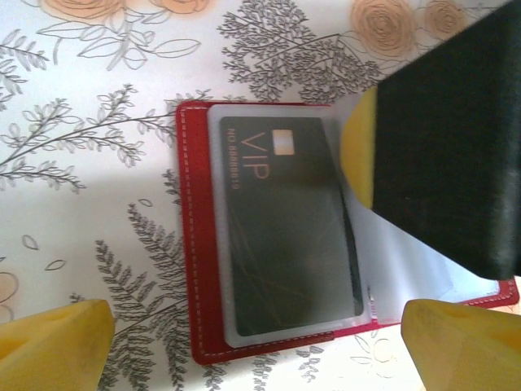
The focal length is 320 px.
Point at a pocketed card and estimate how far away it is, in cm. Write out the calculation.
Position in the image: (288, 268)
Opposite edges: (275, 116), (295, 337)
Size in pixels = √((295 − 275)² + (337 − 116)²) = 222 px
Real size ≈ 9.0 cm
Depth = focal length × real size ÷ size in pixels = 320 × 9.0 ÷ 222 = 13.0 cm
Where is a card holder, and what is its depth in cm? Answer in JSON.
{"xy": [389, 277], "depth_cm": 13.5}
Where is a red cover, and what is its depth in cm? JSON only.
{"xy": [210, 349], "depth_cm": 11.9}
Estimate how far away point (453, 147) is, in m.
0.073
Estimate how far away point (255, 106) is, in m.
0.133
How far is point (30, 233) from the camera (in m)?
0.116
